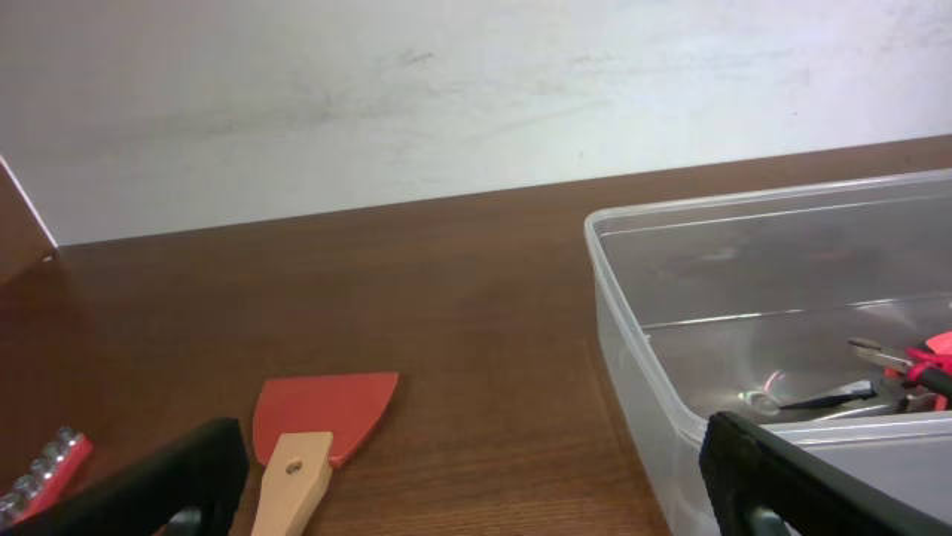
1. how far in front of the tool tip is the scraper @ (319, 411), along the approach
16.9 cm
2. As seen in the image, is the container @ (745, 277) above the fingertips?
yes
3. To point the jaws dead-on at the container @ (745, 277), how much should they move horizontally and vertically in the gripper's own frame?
right 19.3 cm / down 8.5 cm
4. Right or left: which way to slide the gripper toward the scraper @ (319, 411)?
left
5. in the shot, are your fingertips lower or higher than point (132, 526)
higher
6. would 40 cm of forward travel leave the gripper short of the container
no
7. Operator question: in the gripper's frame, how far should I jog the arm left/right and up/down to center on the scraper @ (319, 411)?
left 10.3 cm / down 14.8 cm
